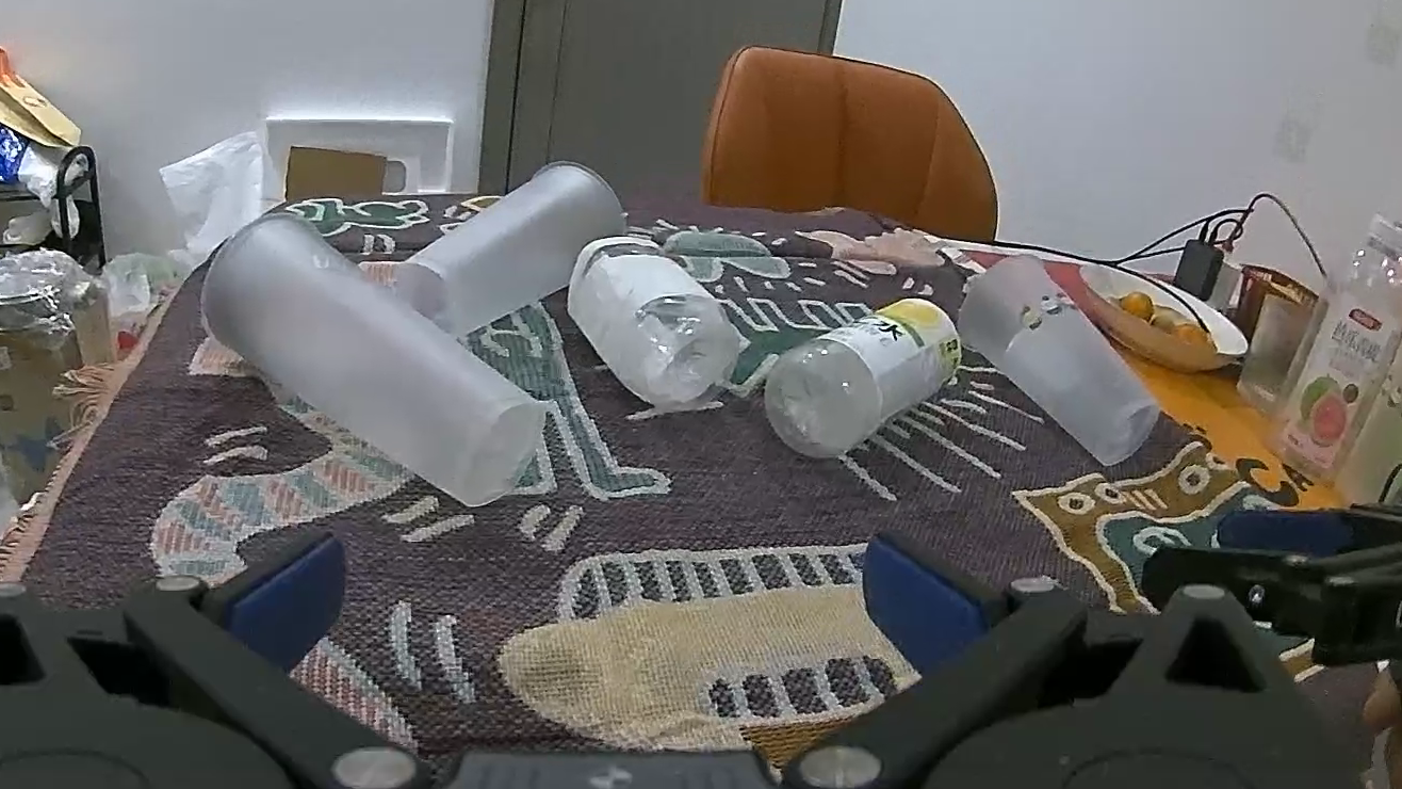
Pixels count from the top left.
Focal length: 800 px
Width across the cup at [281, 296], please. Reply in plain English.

The cup at [281, 296]: about 6.4 centimeters.

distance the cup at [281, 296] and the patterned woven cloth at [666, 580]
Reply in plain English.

About 22.6 centimeters, straight-line.

